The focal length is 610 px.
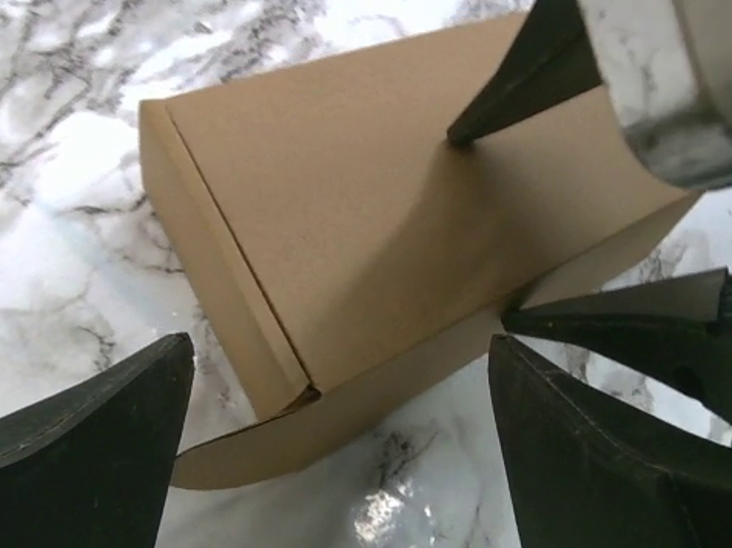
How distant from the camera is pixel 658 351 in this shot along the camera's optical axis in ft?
0.415

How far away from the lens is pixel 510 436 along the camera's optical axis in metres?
0.131

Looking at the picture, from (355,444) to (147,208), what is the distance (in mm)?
106

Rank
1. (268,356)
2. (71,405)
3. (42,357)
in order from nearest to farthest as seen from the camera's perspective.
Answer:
(71,405) < (268,356) < (42,357)

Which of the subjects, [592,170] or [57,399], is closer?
[57,399]

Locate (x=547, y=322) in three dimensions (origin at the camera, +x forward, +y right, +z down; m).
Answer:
(0.166, 0.050, 0.013)

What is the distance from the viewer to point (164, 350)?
0.434 ft

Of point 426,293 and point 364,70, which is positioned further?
point 364,70

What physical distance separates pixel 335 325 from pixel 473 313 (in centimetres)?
4.1

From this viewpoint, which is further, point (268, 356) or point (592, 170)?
point (592, 170)

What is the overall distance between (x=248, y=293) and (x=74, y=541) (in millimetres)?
73

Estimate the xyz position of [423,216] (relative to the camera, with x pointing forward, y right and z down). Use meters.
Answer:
(0.176, 0.017, -0.017)

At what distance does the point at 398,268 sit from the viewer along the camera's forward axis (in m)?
0.167

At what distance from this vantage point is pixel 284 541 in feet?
0.590

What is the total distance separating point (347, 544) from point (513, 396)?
89 mm

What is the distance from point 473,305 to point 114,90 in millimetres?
151

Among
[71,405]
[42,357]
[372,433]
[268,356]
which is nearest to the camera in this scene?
[71,405]

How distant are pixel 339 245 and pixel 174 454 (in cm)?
6.7

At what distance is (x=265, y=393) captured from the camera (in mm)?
169

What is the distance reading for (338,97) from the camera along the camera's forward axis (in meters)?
0.185

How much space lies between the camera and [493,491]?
8.13 inches

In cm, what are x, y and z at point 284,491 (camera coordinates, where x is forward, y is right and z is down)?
(18.5, -2.5, 6.7)

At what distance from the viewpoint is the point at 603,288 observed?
0.256 meters
